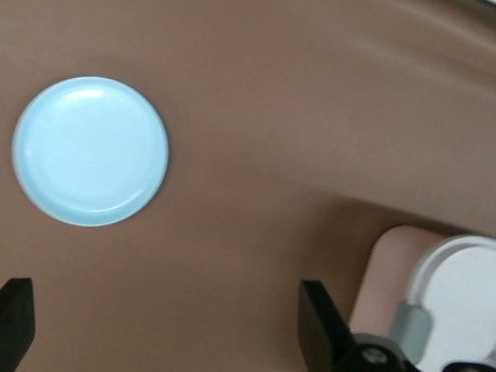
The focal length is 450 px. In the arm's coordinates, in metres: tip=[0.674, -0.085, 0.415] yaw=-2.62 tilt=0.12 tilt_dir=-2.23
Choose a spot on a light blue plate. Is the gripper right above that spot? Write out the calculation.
Light blue plate: pixel (91, 138)
Where the gripper would land: (151, 171)
Offset right in the image: about -0.074 m
Offset up in the image: about 0.042 m
Image right, in the arm's axes = (cos(yaw), sin(yaw)) = (cos(-2.62), sin(-2.62)) = (-0.867, -0.498)
Image up, in the arm's axes = (-sin(yaw), cos(yaw)) = (0.498, -0.867)
Move = offset right * image right + offset up * image up = -0.074 * (-0.867, -0.498) + 0.042 * (0.498, -0.867) = (0.085, 0.000) m
New position = tip + move = (0.674, -0.085) + (0.085, 0.000) = (0.759, -0.085) m
Length of the move = sqrt(0.085^2 + 0.000^2) = 0.085 m
Lined up (within 0.02 m)? 0.085 >= 0.02, so no
